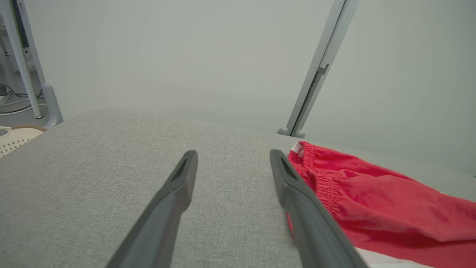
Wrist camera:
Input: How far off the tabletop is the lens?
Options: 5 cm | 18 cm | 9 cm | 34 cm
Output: 18 cm
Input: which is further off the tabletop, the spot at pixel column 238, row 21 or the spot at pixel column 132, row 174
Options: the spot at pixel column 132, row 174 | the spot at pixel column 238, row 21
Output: the spot at pixel column 238, row 21
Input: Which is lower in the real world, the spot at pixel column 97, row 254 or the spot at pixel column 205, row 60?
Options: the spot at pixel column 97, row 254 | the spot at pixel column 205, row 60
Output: the spot at pixel column 97, row 254
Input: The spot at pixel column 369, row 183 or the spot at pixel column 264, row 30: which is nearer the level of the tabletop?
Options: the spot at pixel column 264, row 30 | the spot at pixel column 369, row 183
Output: the spot at pixel column 369, row 183
